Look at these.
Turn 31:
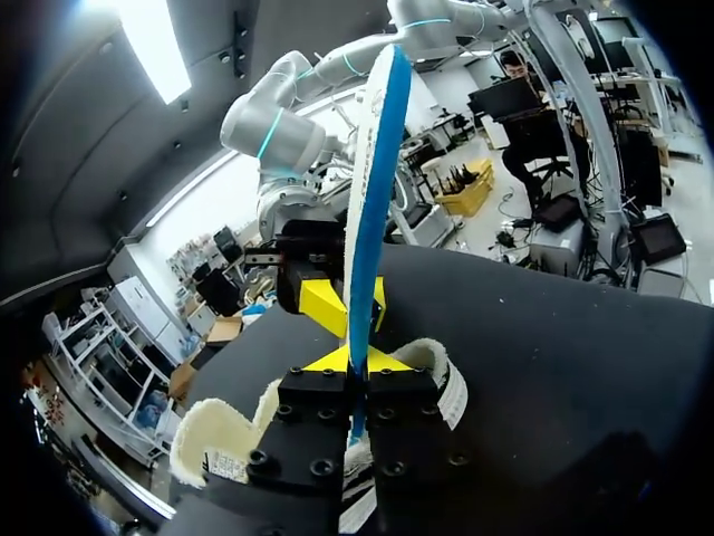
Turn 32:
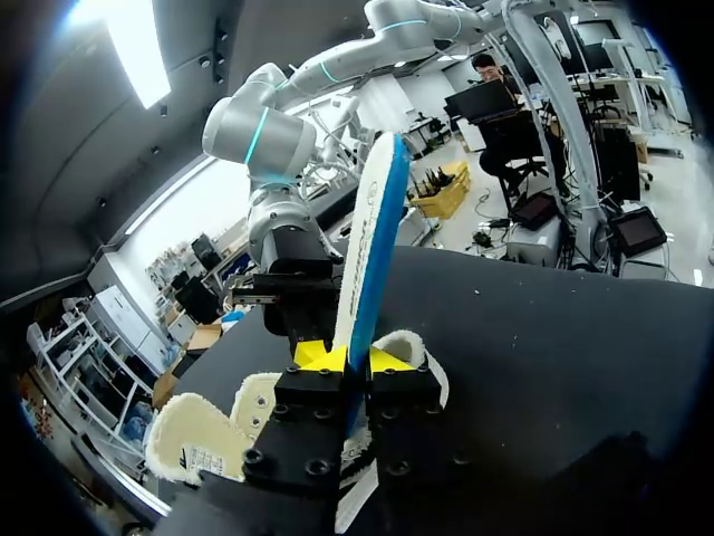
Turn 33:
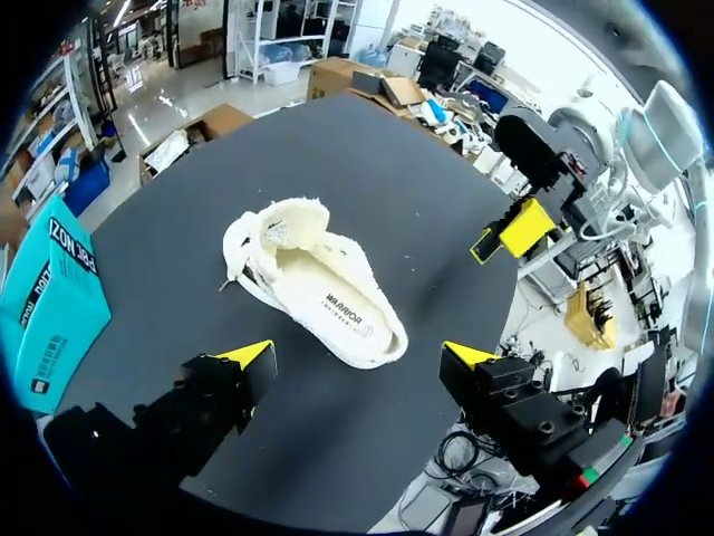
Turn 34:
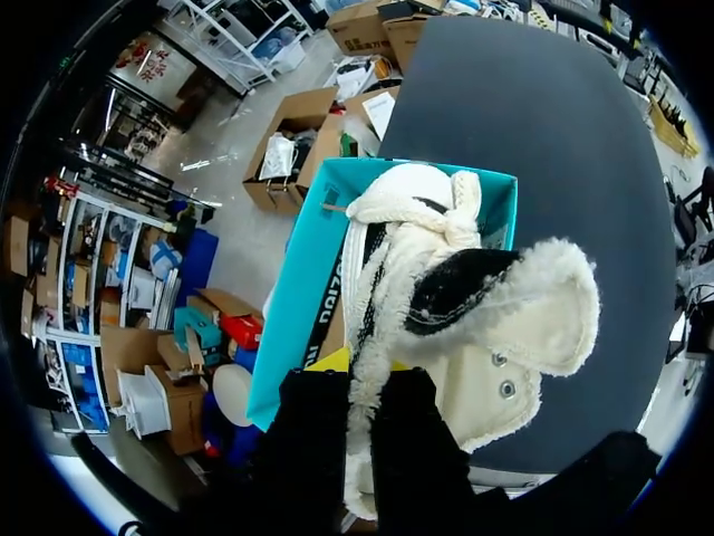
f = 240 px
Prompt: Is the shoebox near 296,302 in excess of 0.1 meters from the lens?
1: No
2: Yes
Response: 2: Yes

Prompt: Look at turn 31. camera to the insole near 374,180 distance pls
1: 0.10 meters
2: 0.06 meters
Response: 2: 0.06 meters

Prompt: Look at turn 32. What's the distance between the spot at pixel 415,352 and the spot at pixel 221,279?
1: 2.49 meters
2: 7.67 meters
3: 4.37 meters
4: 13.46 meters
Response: 3: 4.37 meters

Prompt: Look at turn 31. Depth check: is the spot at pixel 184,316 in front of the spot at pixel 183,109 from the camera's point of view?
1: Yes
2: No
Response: 2: No

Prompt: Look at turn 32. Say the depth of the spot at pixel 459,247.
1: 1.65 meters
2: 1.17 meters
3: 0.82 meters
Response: 1: 1.65 meters

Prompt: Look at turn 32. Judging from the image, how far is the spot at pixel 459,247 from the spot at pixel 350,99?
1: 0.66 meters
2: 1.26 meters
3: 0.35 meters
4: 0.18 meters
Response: 2: 1.26 meters

